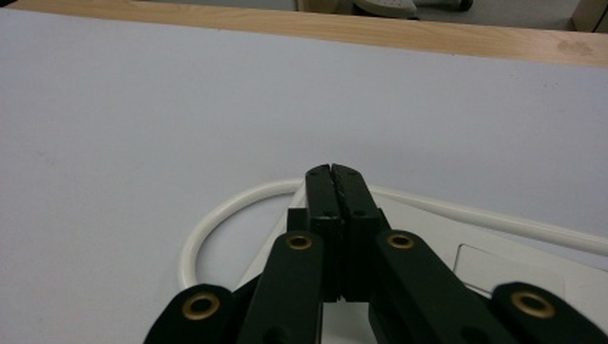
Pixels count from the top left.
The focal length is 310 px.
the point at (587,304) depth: 0.08 m.
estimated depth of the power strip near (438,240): 0.11 m.
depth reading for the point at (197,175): 0.17 m.
